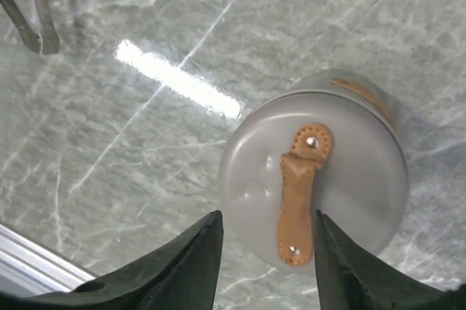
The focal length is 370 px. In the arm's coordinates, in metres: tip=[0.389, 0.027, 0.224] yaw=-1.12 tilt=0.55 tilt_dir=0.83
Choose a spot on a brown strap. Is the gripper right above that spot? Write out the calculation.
Brown strap: pixel (308, 154)
Spot straight below the gripper: (286, 185)
Error right in the image ≈ 0.009 m
Error up in the image ≈ 0.014 m
Image right, in the arm's axes = (cos(yaw), sin(yaw)) = (cos(-1.12), sin(-1.12)) = (0.436, -0.900)
Image up, in the arm's axes = (-sin(yaw), cos(yaw)) = (0.900, 0.436)
Move = error right * image right + error up * image up = 0.009 * (0.436, -0.900) + 0.014 * (0.900, 0.436) = (0.017, -0.002) m
Target = tip + move = (0.389, 0.027) + (0.017, -0.002) = (0.406, 0.025) m
Distance to move = sqrt(0.017^2 + (-0.002)^2) = 0.017 m
Lined up (within 0.02 m)? 0.017 < 0.02, so yes
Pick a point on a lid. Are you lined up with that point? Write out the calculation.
Lid: pixel (361, 183)
Spot straight below the gripper: (286, 185)
Error right in the image ≈ 0.036 m
Error up in the image ≈ -0.002 m
Image right, in the arm's axes = (cos(yaw), sin(yaw)) = (cos(-1.12), sin(-1.12)) = (0.436, -0.900)
Image up, in the arm's axes = (-sin(yaw), cos(yaw)) = (0.900, 0.436)
Move = error right * image right + error up * image up = 0.036 * (0.436, -0.900) + (-0.002) * (0.900, 0.436) = (0.014, -0.033) m
Target = tip + move = (0.389, 0.027) + (0.014, -0.033) = (0.403, -0.006) m
Distance to move = sqrt(0.014^2 + (-0.033)^2) = 0.036 m
Lined up (within 0.02 m)? 0.036 >= 0.02, so no
